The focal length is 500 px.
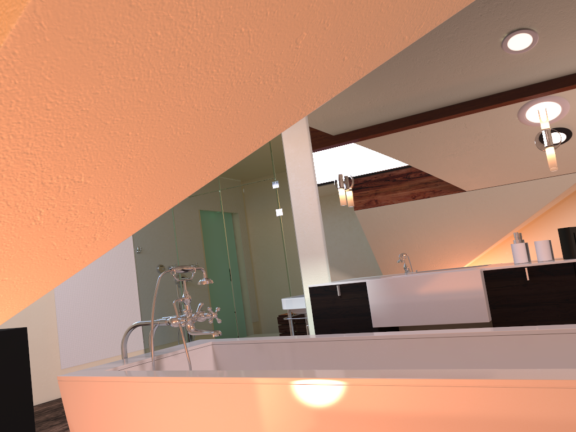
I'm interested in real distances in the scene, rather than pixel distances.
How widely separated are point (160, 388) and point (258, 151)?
12.1 feet

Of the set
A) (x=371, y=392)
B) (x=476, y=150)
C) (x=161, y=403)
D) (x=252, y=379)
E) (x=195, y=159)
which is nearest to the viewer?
(x=195, y=159)

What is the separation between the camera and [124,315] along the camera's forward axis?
560cm

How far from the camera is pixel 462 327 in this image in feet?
9.86

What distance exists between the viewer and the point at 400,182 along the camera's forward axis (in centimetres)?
319

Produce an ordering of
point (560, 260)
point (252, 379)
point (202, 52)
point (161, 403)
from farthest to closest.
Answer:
point (560, 260), point (161, 403), point (252, 379), point (202, 52)

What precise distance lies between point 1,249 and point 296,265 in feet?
13.3

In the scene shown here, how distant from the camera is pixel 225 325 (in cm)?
519

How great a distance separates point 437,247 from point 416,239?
14cm

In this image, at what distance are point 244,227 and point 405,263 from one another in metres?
2.26

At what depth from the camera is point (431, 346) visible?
1846 mm

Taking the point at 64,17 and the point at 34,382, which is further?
the point at 34,382

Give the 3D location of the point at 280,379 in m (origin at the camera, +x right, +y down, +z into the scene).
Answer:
(-0.02, 0.39, 1.36)

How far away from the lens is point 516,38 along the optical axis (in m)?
2.89

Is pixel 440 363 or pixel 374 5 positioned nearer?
pixel 374 5

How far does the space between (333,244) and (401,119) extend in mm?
933

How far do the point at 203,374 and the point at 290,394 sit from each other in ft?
1.06

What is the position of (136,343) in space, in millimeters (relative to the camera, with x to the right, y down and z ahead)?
(-1727, 1235, 5699)

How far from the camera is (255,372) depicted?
4.82 ft

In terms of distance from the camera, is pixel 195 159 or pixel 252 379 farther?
pixel 252 379

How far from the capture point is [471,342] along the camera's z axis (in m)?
1.78

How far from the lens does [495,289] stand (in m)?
2.56

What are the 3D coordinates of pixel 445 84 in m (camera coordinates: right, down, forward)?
(0.97, -0.94, 3.08)
